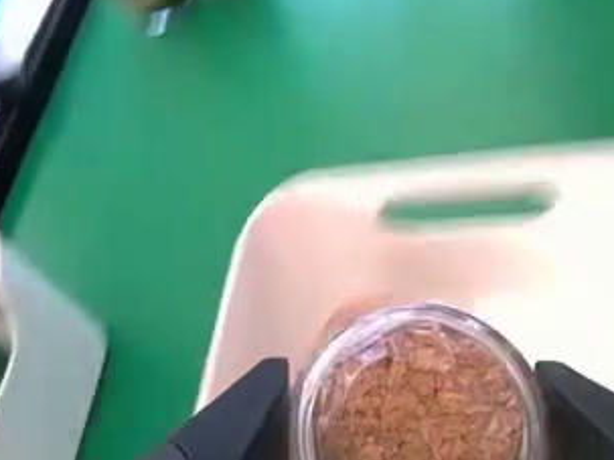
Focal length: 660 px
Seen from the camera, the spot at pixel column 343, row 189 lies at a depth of 22 cm.
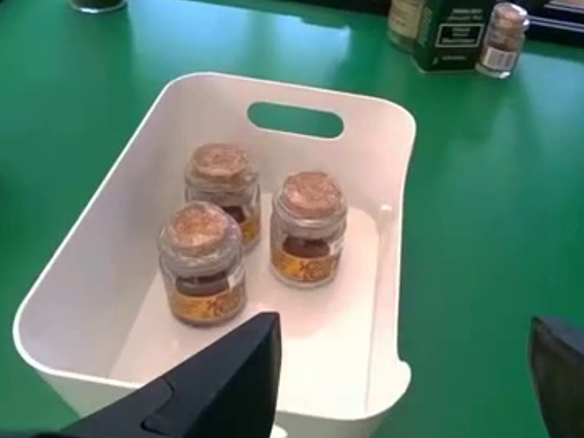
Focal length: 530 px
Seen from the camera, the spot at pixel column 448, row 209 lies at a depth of 36 cm.
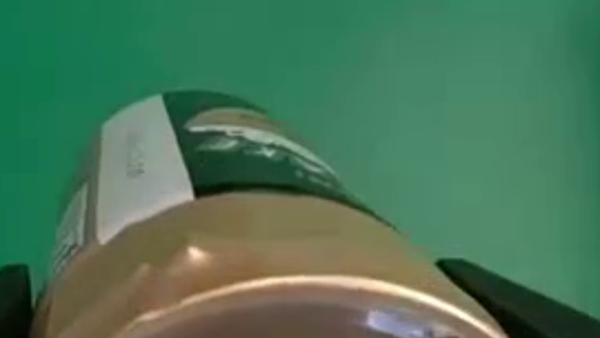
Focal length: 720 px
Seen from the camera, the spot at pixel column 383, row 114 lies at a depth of 26 cm.
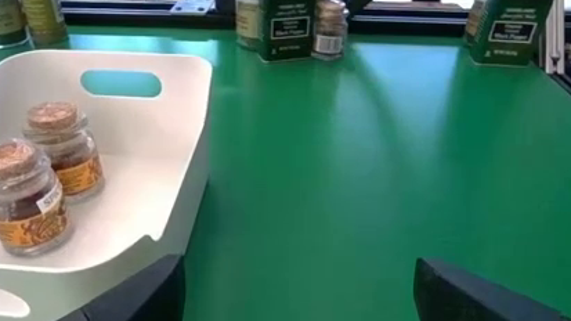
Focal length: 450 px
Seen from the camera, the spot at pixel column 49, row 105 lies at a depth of 27 cm.
